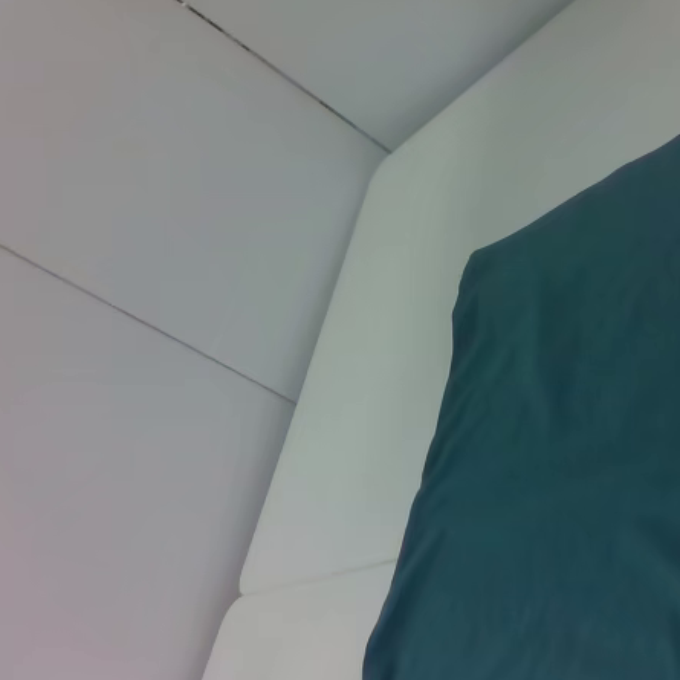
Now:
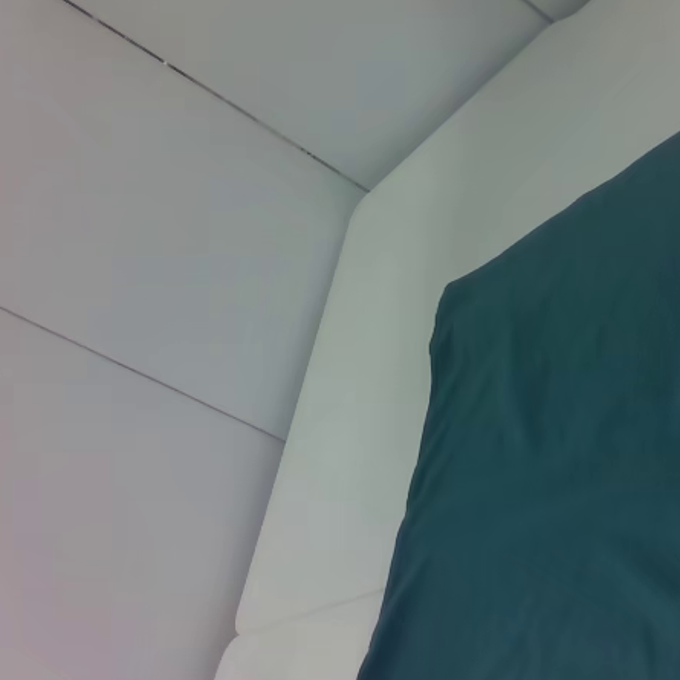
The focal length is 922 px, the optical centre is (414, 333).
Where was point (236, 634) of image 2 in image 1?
[239, 595]
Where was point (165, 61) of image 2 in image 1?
[184, 3]
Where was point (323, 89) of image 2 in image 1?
[349, 43]
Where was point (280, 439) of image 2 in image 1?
[290, 401]
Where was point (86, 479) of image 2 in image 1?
[93, 432]
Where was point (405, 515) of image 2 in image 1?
[420, 487]
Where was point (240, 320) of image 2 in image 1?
[254, 277]
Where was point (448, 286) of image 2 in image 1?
[474, 254]
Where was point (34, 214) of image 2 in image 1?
[48, 158]
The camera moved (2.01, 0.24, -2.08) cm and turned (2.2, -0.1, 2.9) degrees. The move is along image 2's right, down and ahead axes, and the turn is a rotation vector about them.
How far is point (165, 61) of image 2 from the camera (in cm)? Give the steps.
Same point in image 1: (184, 3)
Lens distortion: small
Corrected for the turn = (184, 3) rotated by (-2.2, 0.1, -2.9) degrees = (173, 54)
Parallax in x = 173 - 165 = 8 px, too small to triangulate
Estimated depth ~ 109.4 cm
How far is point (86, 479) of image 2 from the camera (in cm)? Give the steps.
Same point in image 1: (93, 432)
Lens distortion: small
Corrected for the turn = (93, 432) rotated by (-2.2, 0.1, -2.9) degrees = (99, 484)
Parallax in x = 99 - 86 = 13 px
Pixels from centre = 99 - 414 = -315 px
Depth = (focal length * move right - pixels from centre * move ahead) / parallax = (922 * 2.01 - (-315) * (-2.08)) / 13 = (1853.22 - 655.2) / 13 = 1198.02 / 13 = 92.2 cm
